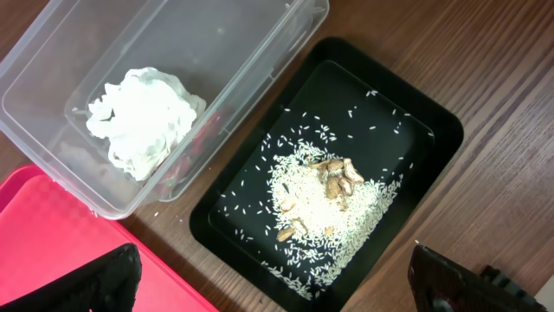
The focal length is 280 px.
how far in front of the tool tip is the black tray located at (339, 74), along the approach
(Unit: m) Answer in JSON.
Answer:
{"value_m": 0.276}
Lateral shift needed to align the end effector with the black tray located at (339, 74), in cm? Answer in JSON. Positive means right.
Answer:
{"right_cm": 7.7}
